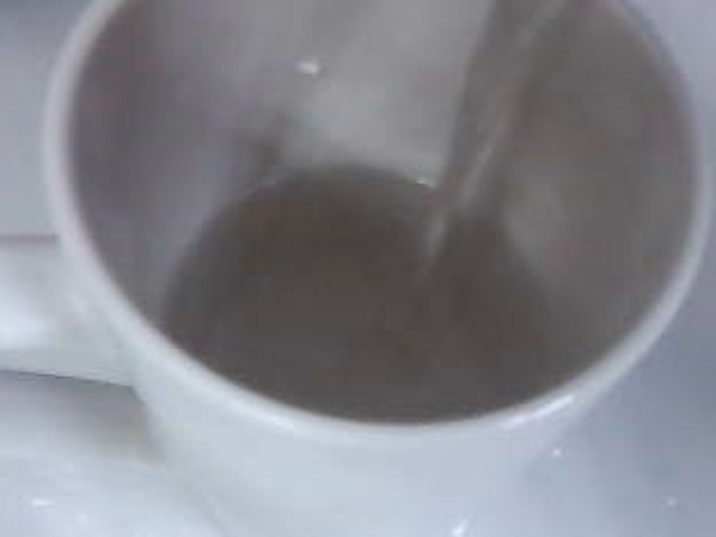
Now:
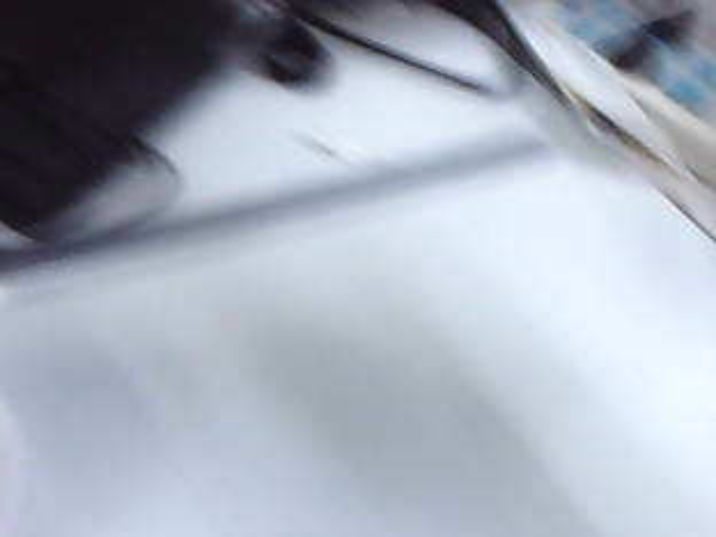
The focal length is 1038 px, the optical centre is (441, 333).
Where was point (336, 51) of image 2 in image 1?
out of view
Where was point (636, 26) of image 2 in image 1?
out of view
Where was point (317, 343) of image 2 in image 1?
out of view
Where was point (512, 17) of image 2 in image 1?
out of view
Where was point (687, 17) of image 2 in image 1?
out of view
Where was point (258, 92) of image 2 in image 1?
out of view
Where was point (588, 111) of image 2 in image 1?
out of view
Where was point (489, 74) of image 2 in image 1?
out of view
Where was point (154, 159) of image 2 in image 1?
out of view
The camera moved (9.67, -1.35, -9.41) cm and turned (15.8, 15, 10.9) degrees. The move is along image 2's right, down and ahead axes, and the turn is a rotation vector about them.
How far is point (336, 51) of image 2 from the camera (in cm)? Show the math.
In image 1: out of view, so can't triangulate
Estimated depth ≈ 60.8 cm
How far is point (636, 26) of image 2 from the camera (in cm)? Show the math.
In image 1: out of view, so can't triangulate
Estimated depth ≈ 74.6 cm
